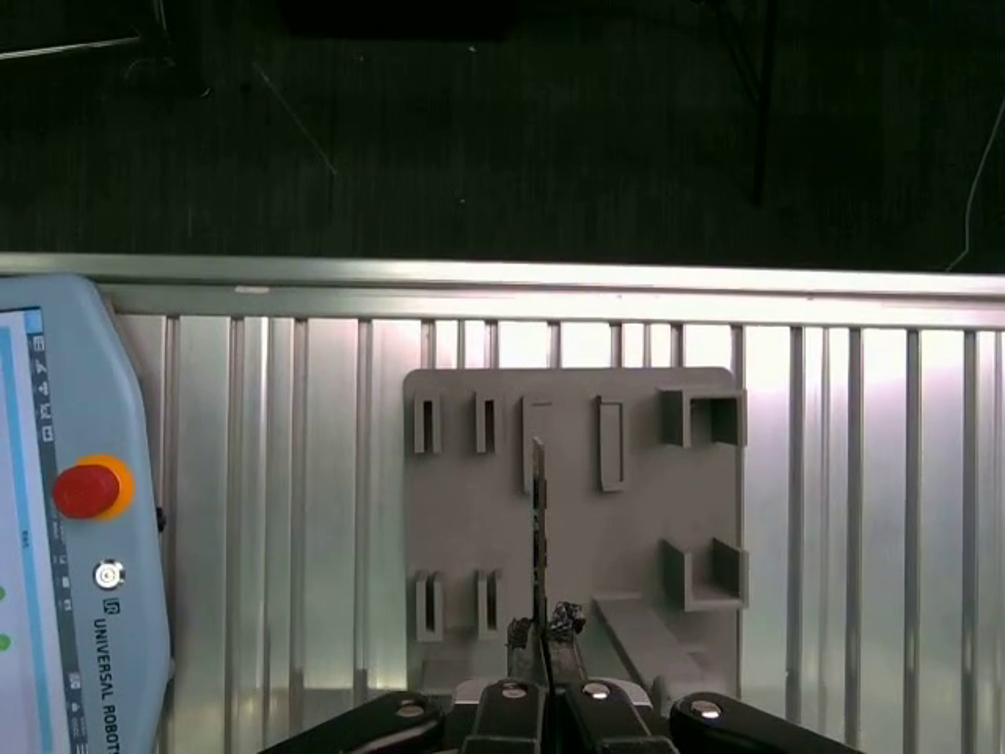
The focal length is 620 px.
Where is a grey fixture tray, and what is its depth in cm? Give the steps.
Location: (644, 443)
Opposite edges: (407, 537), (738, 534)
Size in the image = √((738 − 407)² + (537 − 534)²) = 331 px
True size ≈ 20.9 cm
Distance from the camera = focal length × true size ÷ size in the image = 620 × 20.9 ÷ 331 = 39.1 cm
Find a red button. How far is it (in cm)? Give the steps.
Location: (85, 490)
Opposite edges: (86, 465), (86, 517)
Size in the image = 517 − 465 = 52 px
True size ≈ 2.8 cm
Distance from the camera = focal length × true size ÷ size in the image = 620 × 2.8 ÷ 52 = 33.4 cm
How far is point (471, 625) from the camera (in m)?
0.385
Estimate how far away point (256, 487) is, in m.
0.383
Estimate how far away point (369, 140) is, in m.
1.192
